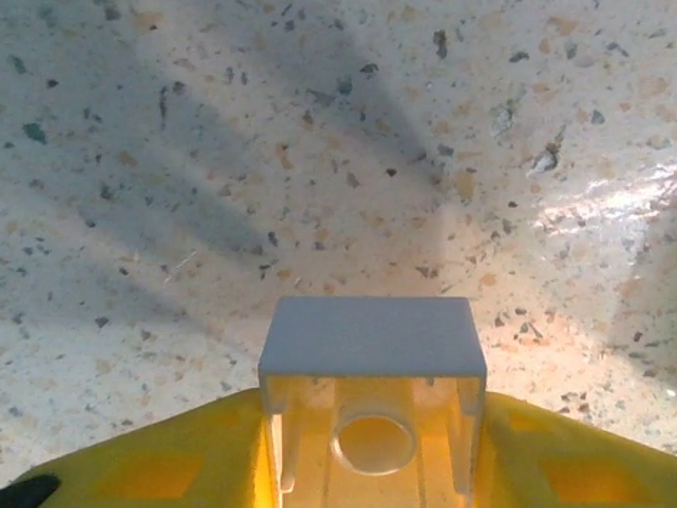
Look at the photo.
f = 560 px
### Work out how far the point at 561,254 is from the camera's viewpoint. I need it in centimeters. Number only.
10.1

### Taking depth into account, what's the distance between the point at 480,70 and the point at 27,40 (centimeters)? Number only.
7.6

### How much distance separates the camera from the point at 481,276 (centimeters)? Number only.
10.5

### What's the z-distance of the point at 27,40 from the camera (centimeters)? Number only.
9.3

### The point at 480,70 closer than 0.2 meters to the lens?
Yes

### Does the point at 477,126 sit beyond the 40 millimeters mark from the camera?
Yes

